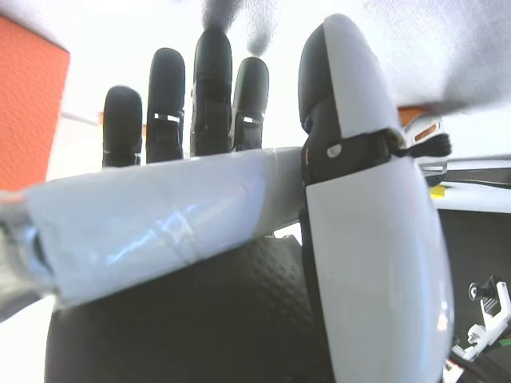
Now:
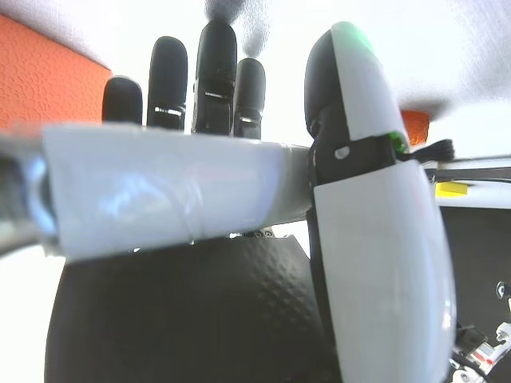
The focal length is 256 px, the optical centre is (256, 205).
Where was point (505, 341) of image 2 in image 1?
[476, 343]
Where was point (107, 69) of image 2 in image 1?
[65, 51]
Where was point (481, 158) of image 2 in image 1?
[457, 160]
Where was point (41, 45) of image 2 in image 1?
out of view
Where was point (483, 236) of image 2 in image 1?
[459, 238]
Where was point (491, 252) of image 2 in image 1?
[466, 254]
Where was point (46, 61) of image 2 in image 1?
out of view
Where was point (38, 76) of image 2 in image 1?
out of view
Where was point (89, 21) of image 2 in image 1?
out of view
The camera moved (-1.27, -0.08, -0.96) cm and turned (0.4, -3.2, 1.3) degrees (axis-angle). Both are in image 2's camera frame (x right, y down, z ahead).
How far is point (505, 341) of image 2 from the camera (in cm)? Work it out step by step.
Match in image 1: (476, 343)
Lens distortion: too large to triangulate
Estimated depth ~ 27.1 cm
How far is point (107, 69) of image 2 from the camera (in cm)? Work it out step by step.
Match in image 1: (65, 51)
Lens distortion: too large to triangulate
Estimated depth ~ 17.2 cm
